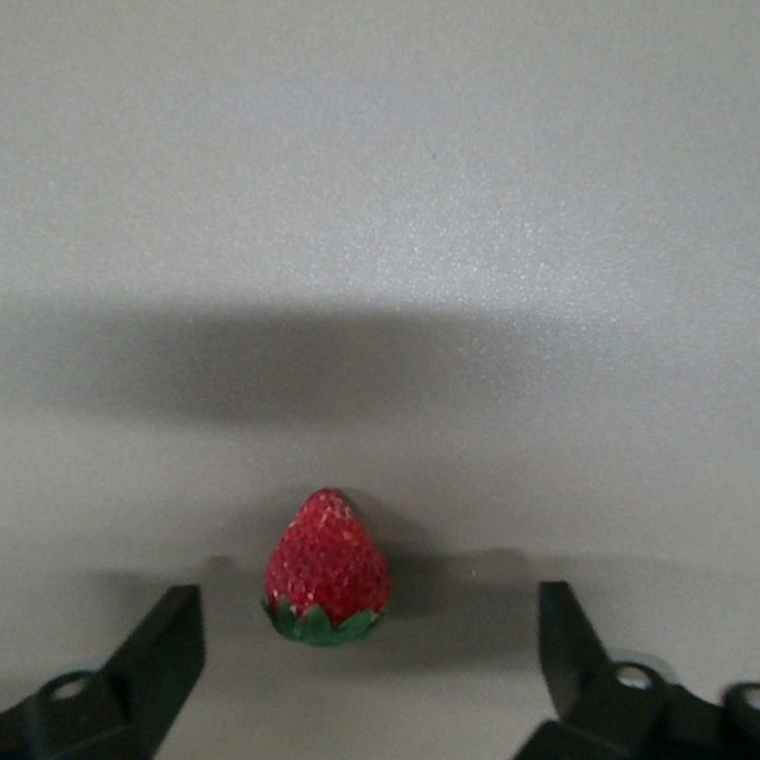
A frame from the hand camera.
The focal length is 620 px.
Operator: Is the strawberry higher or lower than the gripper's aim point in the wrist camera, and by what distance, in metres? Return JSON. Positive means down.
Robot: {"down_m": -0.014}
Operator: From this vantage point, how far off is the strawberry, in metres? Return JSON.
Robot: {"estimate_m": 0.148}
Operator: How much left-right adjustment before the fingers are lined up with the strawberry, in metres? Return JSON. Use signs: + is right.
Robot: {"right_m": -0.009}
